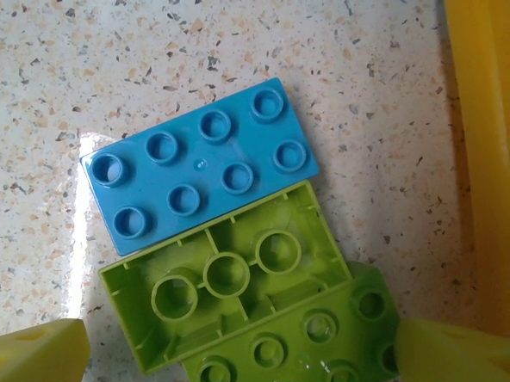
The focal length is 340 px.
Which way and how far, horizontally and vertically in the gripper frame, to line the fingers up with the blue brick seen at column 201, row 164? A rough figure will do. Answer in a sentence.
Go 0.01 meters left and 0.04 meters up.
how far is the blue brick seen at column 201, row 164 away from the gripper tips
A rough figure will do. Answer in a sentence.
The gap is 0.05 meters.
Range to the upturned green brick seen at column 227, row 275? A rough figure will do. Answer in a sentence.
Its depth is about 0.10 meters.
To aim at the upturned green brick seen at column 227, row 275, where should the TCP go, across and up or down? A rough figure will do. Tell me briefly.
0.00 meters left and 0.01 meters up.
